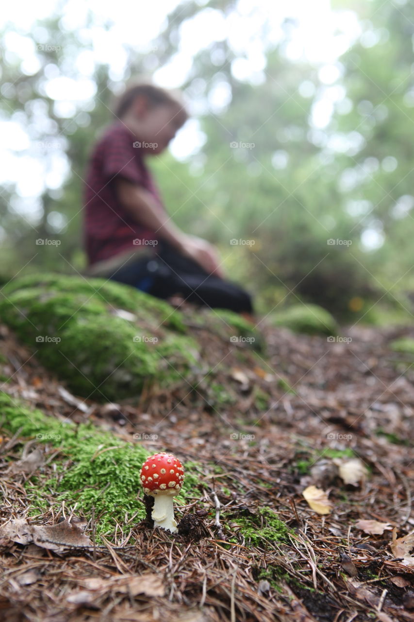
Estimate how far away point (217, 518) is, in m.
0.81
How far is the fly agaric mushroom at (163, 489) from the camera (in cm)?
78.3
